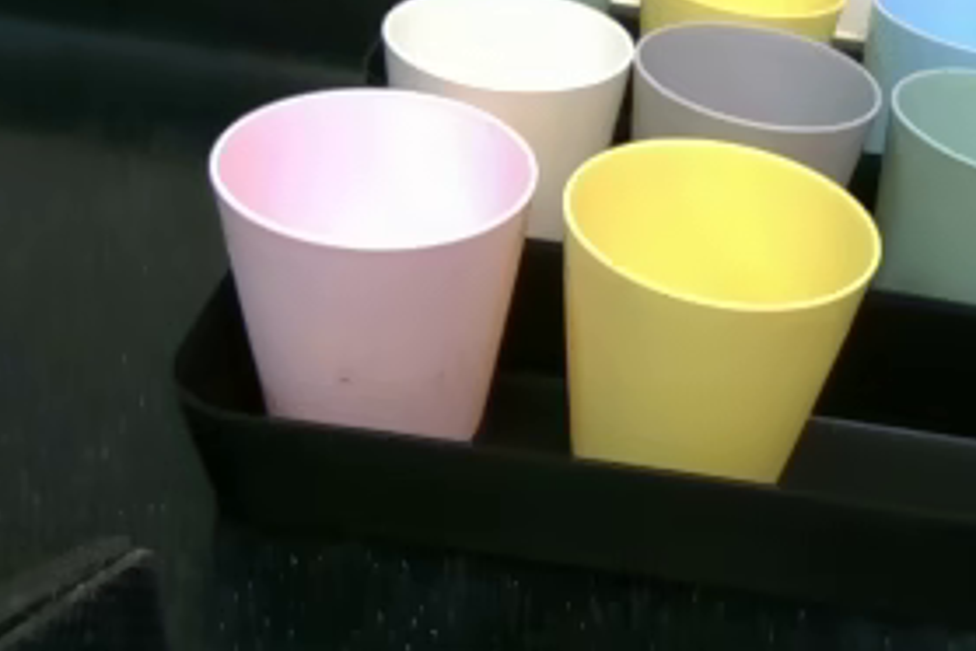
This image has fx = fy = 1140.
**Question:** If someone pokes the right side of the pink cup seen at (376, 180) from the camera's perspective, does it slide farther or closer with respect to the yellow cup seen at (718, 239)?
(A) closer (B) farther
**Answer:** B

**Question:** If the robot clears objects from right to left in the image, which does it pick first, the yellow cup seen at (718, 239) or the pink cup seen at (376, 180)?
(A) the pink cup (B) the yellow cup
**Answer:** B

